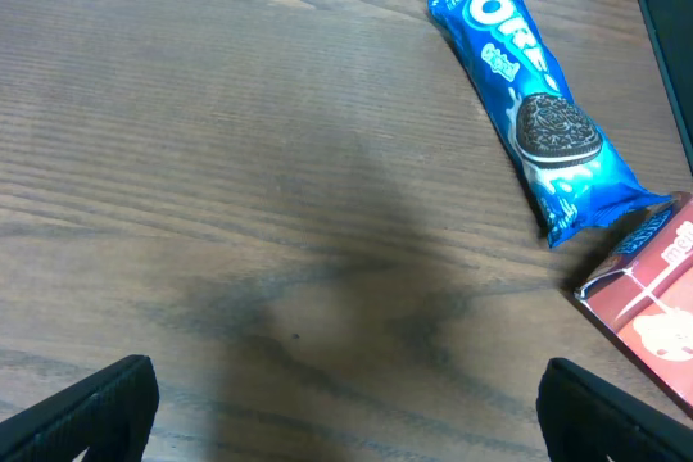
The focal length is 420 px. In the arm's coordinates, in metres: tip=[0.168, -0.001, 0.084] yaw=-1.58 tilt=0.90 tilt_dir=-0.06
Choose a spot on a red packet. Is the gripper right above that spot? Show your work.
Red packet: at (667, 290)
Where the gripper would land: (327, 402)
Offset right in the picture ≈ 0.142 m
Offset up in the picture ≈ 0.043 m
Picture right, in the arm's axes = (cos(yaw), sin(yaw)) = (cos(-1.58), sin(-1.58)) = (-0.009, -1.000)
Picture up, in the arm's axes = (-sin(yaw), cos(yaw)) = (1.000, -0.009)
Move = offset right × picture right + offset up × picture up = 0.142 × (-0.009, -1.000) + 0.043 × (1.000, -0.009) = (0.042, -0.142) m
Target = tip + move = (0.168, -0.001) + (0.042, -0.142) = (0.210, -0.143) m
Distance to move = √(0.042² + (-0.142)²) = 0.148 m
Lined up (within 0.02 m)? 0.148 ≥ 0.02, so no
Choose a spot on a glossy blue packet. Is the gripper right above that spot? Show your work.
Glossy blue packet: at (588, 190)
Where the gripper would land: (327, 402)
Offset right in the picture ≈ 0.120 m
Offset up in the picture ≈ 0.093 m
Picture right, in the arm's axes = (cos(yaw), sin(yaw)) = (cos(-1.58), sin(-1.58)) = (-0.009, -1.000)
Picture up, in the arm's axes = (-sin(yaw), cos(yaw)) = (1.000, -0.009)
Move = offset right × picture right + offset up × picture up = 0.120 × (-0.009, -1.000) + 0.093 × (1.000, -0.009) = (0.092, -0.121) m
Target = tip + move = (0.168, -0.001) + (0.092, -0.121) = (0.260, -0.122) m
Distance to move = √(0.092² + (-0.121)²) = 0.152 m
Lined up (within 0.02 m)? 0.152 ≥ 0.02, so no
